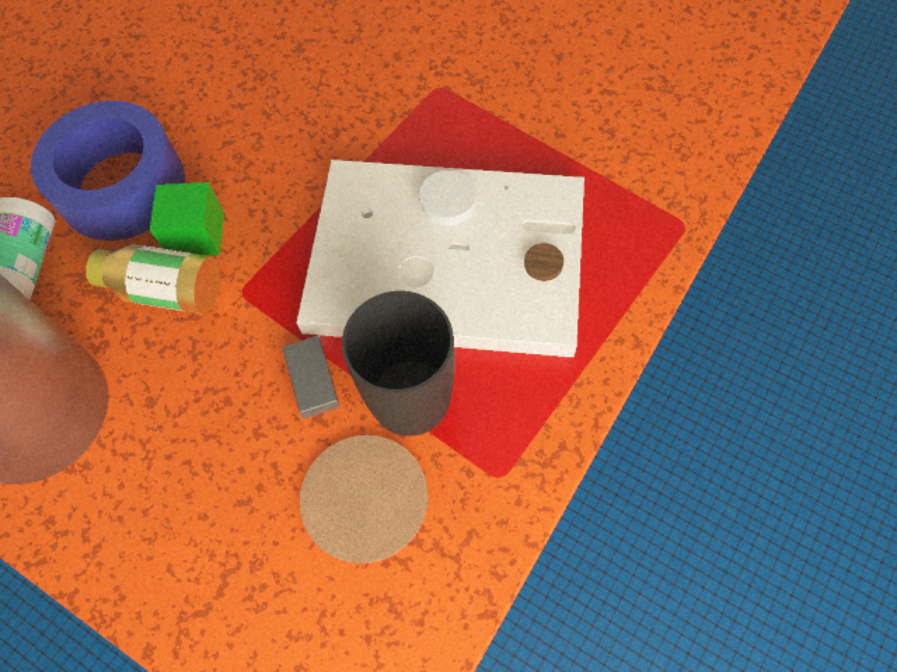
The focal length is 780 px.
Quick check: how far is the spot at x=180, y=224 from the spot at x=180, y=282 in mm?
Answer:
54 mm
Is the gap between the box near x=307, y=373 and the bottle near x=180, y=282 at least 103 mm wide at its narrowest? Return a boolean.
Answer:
false
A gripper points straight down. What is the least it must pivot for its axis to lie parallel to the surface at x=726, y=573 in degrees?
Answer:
90°
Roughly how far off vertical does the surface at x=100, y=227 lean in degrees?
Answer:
0°
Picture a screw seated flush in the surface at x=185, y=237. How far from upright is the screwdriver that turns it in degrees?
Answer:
90°
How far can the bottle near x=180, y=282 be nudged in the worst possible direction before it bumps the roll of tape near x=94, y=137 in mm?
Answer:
26 mm
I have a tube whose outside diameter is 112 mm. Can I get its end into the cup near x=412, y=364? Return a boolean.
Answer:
false
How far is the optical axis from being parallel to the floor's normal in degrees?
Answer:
25°
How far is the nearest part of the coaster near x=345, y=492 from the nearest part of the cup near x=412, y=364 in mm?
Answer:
6 mm
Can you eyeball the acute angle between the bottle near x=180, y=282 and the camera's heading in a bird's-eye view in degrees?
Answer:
75°
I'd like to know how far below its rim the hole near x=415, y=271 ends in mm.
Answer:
3 mm
